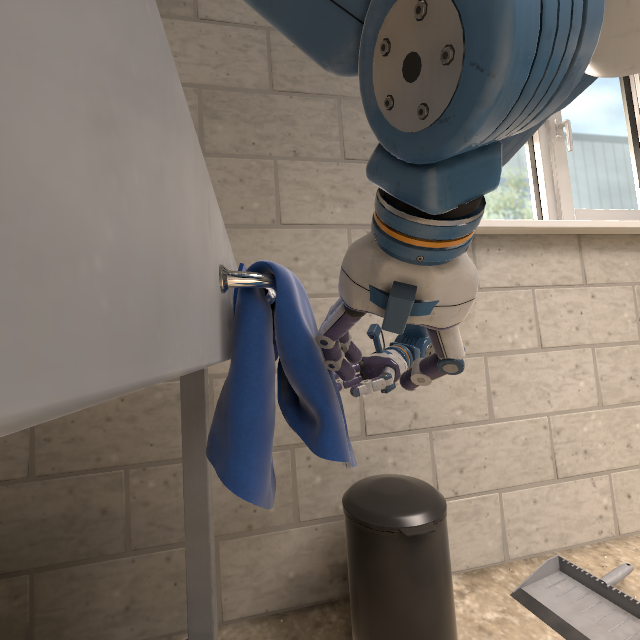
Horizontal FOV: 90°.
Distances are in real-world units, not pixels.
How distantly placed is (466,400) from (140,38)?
1.161 metres

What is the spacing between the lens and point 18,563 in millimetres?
794

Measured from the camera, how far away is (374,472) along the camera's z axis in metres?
0.978

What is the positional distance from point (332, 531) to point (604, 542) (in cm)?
97.2

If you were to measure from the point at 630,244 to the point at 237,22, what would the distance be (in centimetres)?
164.4

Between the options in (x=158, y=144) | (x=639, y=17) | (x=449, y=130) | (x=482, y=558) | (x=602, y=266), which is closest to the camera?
(x=158, y=144)

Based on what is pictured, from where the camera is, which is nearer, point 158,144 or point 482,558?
point 158,144

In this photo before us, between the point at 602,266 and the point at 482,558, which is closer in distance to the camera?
the point at 482,558

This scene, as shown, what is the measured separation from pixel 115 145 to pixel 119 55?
0.87 inches

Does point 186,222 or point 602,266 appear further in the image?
point 602,266

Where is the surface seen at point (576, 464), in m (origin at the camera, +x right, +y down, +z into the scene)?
(0.898, 0.506, 1.106)

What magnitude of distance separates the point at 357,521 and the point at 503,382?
0.708m

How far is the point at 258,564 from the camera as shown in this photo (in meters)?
0.895

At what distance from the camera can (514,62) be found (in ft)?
0.326

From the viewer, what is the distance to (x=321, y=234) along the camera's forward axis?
39.99 inches

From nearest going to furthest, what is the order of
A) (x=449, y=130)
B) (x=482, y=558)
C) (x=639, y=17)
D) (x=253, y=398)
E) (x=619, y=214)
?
(x=449, y=130)
(x=253, y=398)
(x=639, y=17)
(x=482, y=558)
(x=619, y=214)

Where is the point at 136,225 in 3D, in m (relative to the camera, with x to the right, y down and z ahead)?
(-0.042, -0.021, 0.072)

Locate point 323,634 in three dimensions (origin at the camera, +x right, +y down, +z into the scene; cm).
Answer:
(0.9, 81.4, 81.8)

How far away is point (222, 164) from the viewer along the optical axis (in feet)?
3.209

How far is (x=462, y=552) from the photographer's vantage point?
100.4 centimetres

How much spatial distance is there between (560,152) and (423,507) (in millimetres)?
1463

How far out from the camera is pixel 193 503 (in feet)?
1.862

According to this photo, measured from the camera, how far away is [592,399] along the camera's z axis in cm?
114.4
